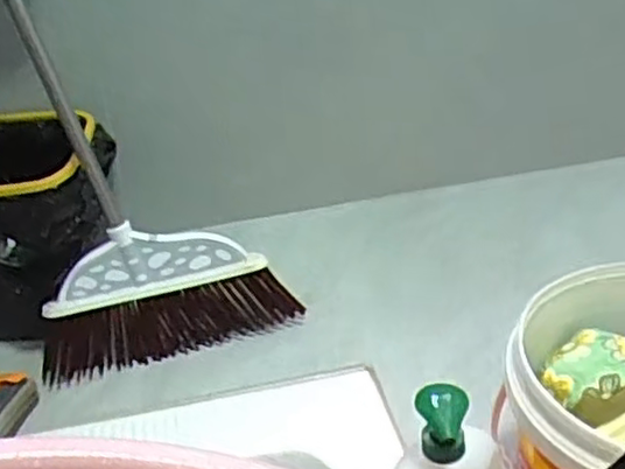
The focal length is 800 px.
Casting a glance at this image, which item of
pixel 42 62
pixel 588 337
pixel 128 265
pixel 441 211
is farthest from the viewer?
pixel 441 211

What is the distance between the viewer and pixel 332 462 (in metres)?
0.96

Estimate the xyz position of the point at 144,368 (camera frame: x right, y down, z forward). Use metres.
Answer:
(-0.233, 0.185, 1.105)

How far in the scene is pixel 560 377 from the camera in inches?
28.50

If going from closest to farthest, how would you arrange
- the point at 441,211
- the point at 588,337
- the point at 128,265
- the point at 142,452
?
the point at 142,452, the point at 588,337, the point at 128,265, the point at 441,211

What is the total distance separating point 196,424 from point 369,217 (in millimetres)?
528

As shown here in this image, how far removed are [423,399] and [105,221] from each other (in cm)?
56.5

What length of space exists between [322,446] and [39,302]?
425mm

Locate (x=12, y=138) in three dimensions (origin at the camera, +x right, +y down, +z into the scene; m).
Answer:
(-0.445, -0.143, 1.176)

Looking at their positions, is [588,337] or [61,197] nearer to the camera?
[588,337]

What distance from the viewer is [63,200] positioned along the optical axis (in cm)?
107.7

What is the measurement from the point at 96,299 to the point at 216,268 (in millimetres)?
167

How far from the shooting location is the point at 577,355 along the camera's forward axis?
73.9 centimetres

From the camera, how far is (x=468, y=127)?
150.0 cm

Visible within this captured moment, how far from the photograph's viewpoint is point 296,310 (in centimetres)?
116.1

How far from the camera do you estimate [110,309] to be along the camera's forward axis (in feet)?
3.58

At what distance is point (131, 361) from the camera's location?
1.14 meters

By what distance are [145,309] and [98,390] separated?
0.12 metres

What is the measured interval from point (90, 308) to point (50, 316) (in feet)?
0.18

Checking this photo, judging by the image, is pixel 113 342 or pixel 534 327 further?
pixel 113 342

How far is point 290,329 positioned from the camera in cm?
116.6

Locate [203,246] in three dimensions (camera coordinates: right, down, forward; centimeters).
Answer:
(-14.9, 1.7, 109.5)
